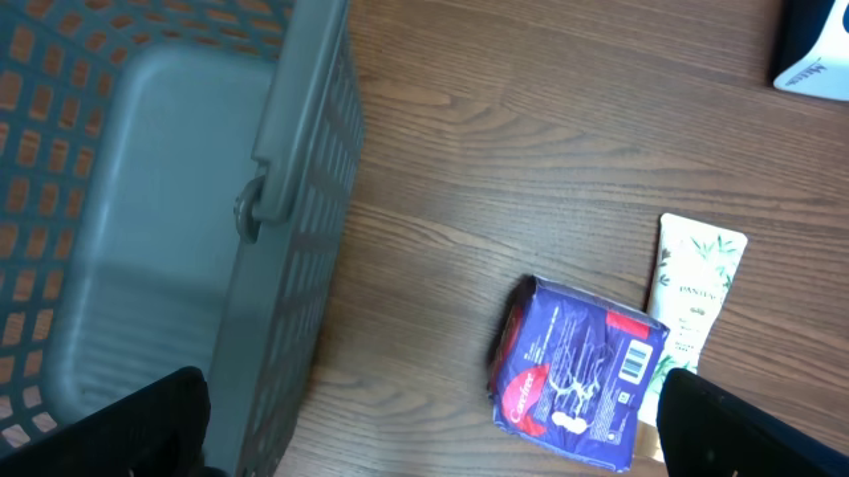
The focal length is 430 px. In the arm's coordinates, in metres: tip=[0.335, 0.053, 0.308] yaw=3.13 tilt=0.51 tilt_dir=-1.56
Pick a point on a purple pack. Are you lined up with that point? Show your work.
Purple pack: at (581, 343)
Going straight down, the gripper lands at: (429, 292)
Offset right in the image ≈ 0.124 m
Offset up in the image ≈ -0.037 m
Image right, in the arm's axes = (cos(yaw), sin(yaw)) = (cos(3.13), sin(3.13)) = (-1.000, 0.012)
Image up, in the arm's axes = (-sin(yaw), cos(yaw)) = (-0.012, -1.000)
Move = offset right * image right + offset up * image up = 0.124 * (-1.000, 0.012) + (-0.037) * (-0.012, -1.000) = (-0.124, 0.038) m
New position = tip + move = (0.335, 0.053) + (-0.124, 0.038) = (0.211, 0.091) m
Distance to move = sqrt((-0.124)^2 + 0.038^2) = 0.130 m
Lined up (within 0.02 m)? 0.130 >= 0.02, so no
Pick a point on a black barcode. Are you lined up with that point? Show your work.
Black barcode: at (638, 353)
Going straight down, the gripper lands at: (429, 292)
Offset right in the image ≈ 0.172 m
Offset up in the image ≈ -0.044 m
Image right, in the arm's axes = (cos(yaw), sin(yaw)) = (cos(3.13), sin(3.13)) = (-1.000, 0.012)
Image up, in the arm's axes = (-sin(yaw), cos(yaw)) = (-0.012, -1.000)
Move = offset right * image right + offset up * image up = 0.172 * (-1.000, 0.012) + (-0.044) * (-0.012, -1.000) = (-0.171, 0.046) m
New position = tip + move = (0.335, 0.053) + (-0.171, 0.046) = (0.164, 0.099) m
Distance to move = sqrt((-0.171)^2 + 0.046^2) = 0.177 m
Lined up (within 0.02 m)? 0.177 >= 0.02, so no
